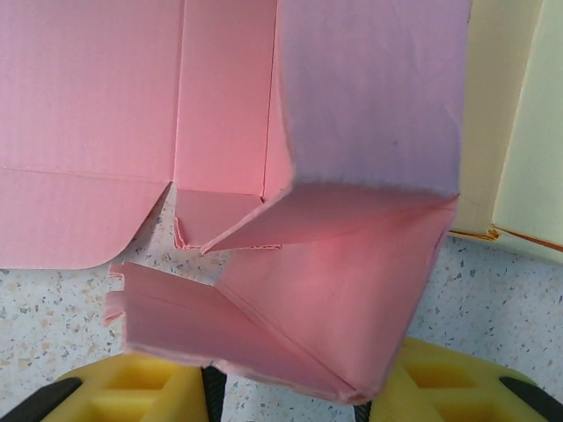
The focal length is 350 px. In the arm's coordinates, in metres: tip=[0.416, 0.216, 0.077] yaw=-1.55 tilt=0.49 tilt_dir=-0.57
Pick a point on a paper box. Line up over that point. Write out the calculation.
Paper box: pixel (511, 200)
Where the gripper would land: (287, 342)
Offset right in the image ≈ 0.104 m
Offset up in the image ≈ 0.037 m
Image right, in the arm's axes = (cos(yaw), sin(yaw)) = (cos(-1.55), sin(-1.55)) = (0.021, -1.000)
Image up, in the arm's axes = (-sin(yaw), cos(yaw)) = (1.000, 0.021)
Move = offset right · image right + offset up · image up = 0.104 · (0.021, -1.000) + 0.037 · (1.000, 0.021) = (0.039, -0.103) m
Target = tip + move = (0.416, 0.216) + (0.039, -0.103) = (0.455, 0.113) m
Length of the move = √(0.039² + (-0.103)²) = 0.110 m
Lined up to begin with (within 0.02 m)? 0.110 ≥ 0.02, so no
